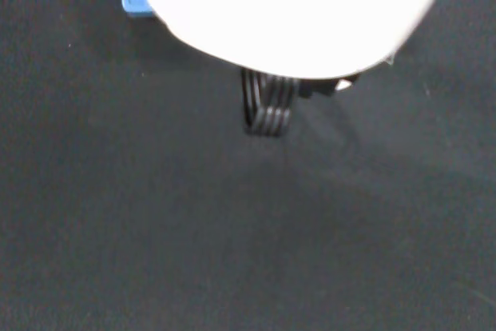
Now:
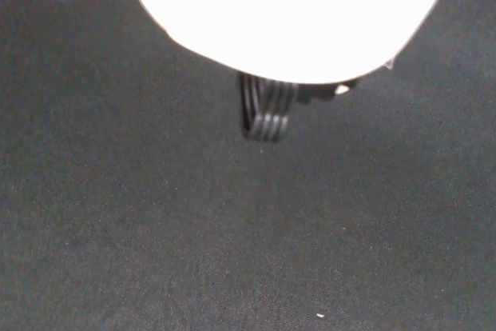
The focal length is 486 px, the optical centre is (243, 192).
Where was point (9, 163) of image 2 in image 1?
[43, 249]
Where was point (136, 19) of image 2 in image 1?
[147, 133]
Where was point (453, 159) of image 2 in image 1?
[408, 231]
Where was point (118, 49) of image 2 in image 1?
[133, 156]
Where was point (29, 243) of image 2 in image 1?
[56, 316]
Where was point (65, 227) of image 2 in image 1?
[87, 301]
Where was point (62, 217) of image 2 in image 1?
[85, 292]
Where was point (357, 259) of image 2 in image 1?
[335, 320]
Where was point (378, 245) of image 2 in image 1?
[352, 306]
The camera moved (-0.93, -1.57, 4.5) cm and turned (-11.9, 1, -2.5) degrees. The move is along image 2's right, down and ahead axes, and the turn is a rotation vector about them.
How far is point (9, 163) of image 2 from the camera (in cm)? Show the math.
Same point in image 1: (43, 249)
Lens distortion: small
Without the rotation = (43, 249) rotated by (11.9, -1, 2.5) degrees = (33, 139)
Shift in x = 33 - 9 = 24 px
Pixels from centre = 33 - 243 = -210 px
Depth = (focal length * move right - pixels from centre * move ahead) / shift = (486 * (-0.93) - (-210) * 4.5) / 24 = (-451.98 - (-945)) / 24 = 493.02 / 24 = 20.5 cm
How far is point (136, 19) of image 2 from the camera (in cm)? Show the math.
Same point in image 1: (147, 133)
Lens distortion: small
Without the rotation = (147, 133) rotated by (11.9, -1, 2.5) degrees = (138, 21)
Shift in x = 138 - 136 = 2 px, too small to triangulate
Depth ≈ 20.6 cm
